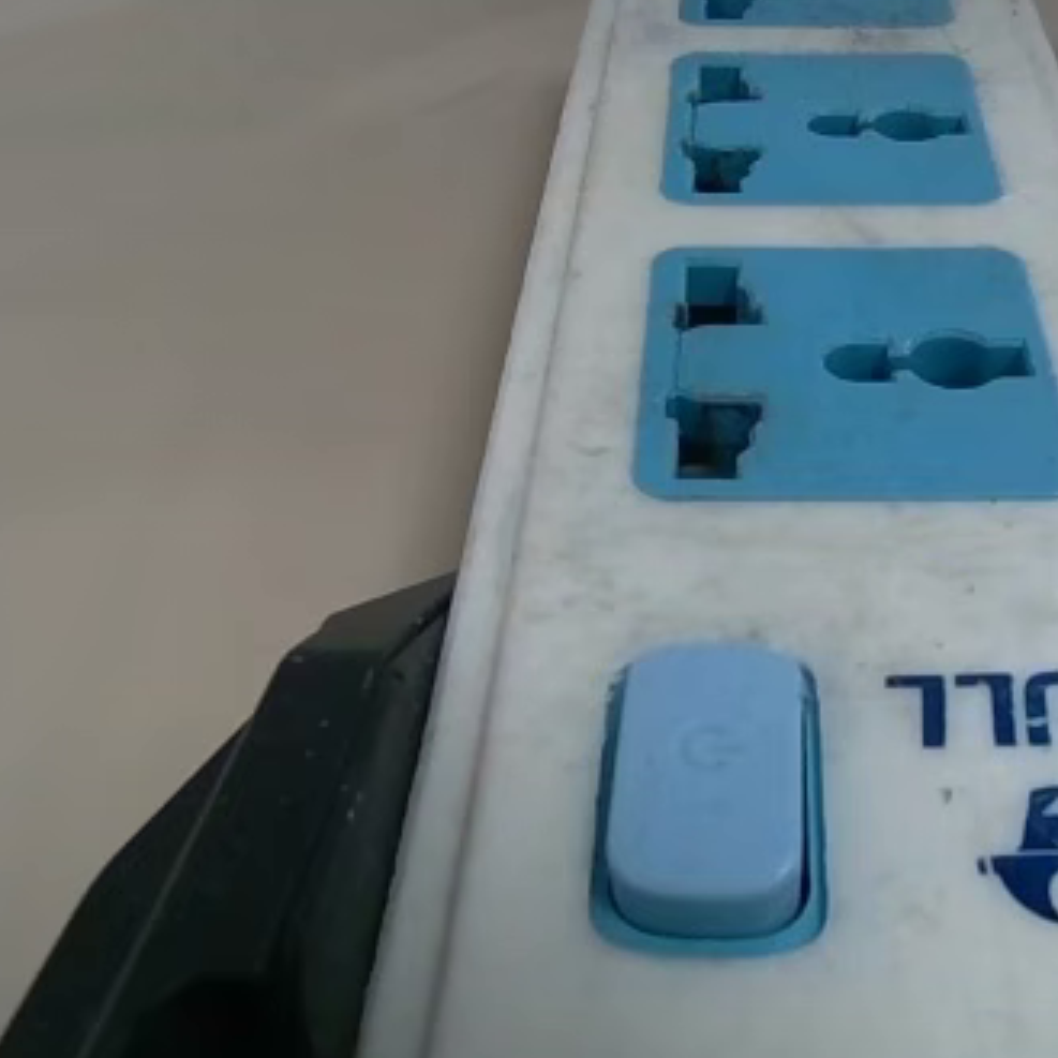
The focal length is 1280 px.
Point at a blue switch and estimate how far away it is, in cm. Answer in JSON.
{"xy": [705, 847], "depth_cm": 6.8}
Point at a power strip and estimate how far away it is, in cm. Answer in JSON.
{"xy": [892, 869], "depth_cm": 7.0}
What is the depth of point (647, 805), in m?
0.069
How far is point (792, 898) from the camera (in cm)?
6.8
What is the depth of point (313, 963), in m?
0.062
